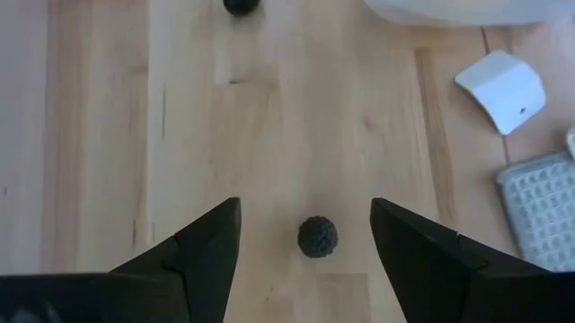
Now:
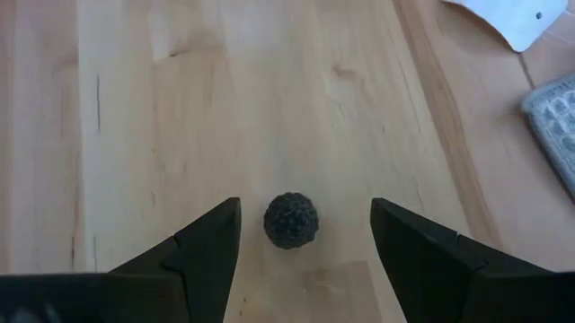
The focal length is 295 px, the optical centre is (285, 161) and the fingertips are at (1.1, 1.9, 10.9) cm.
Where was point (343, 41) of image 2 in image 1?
[374, 100]
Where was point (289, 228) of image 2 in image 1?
[317, 244]
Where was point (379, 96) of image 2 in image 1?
[395, 149]
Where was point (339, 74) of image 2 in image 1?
[367, 126]
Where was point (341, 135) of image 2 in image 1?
[361, 175]
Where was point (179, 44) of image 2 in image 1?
[237, 74]
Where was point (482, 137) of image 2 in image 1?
[465, 196]
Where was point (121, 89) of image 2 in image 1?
[184, 104]
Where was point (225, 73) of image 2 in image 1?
[276, 107]
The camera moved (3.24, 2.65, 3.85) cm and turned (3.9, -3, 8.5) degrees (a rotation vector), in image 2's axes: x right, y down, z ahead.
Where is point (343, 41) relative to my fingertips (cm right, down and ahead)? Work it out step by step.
In image 1: (374, 100)
Lens distortion: small
With the camera's turn undone = (374, 100) rotated by (-3.9, 3, -8.5) degrees = (381, 106)
Shift in y = 106 - 41 = 65 px
Pixels from centre = 106 - 161 = -55 px
Depth = (focal length × move down - pixels from centre × move ahead) / shift = (295 × 2.65 - (-55) × 3.85) / 65 = (781.75 - (-211.75)) / 65 = 993.5 / 65 = 15.3 cm
Right of the camera = (x - centre x) × depth / focal length = (343 - 285) × 15.3 / 295 = 3.0 cm
Down from the camera = (y - centre y) × depth / focal length = (41 - 161) × 15.3 / 295 = -6.2 cm
From the fingertips = (right, down, depth) - fingertips = (3.0, -6.2, 15.3) - (1.1, 1.9, 10.9) = (1.9, -8.1, 4.4) cm
Between the fingers? no
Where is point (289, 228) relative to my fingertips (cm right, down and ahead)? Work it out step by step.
In image 1: (317, 244)
Lens distortion: small
With the camera's turn undone = (317, 244) rotated by (-3.9, 3, -8.5) degrees = (347, 260)
Shift in x = 347 - 289 = 58 px
Pixels from centre = 347 - 285 = 62 px
Depth = (focal length × move right - pixels from centre × move ahead) / shift = (295 × 3.24 - 62 × 3.85) / 58 = (955.8 - 238.7) / 58 = 717.1 / 58 = 12.4 cm
Right of the camera = (x - centre x) × depth / focal length = (289 - 285) × 12.4 / 295 = 0.2 cm
Down from the camera = (y - centre y) × depth / focal length = (228 - 161) × 12.4 / 295 = 2.8 cm
From the fingertips = (right, down, depth) - fingertips = (0.2, 2.8, 12.4) - (1.1, 1.9, 10.9) = (-0.9, 0.9, 1.5) cm
Between the fingers? maybe
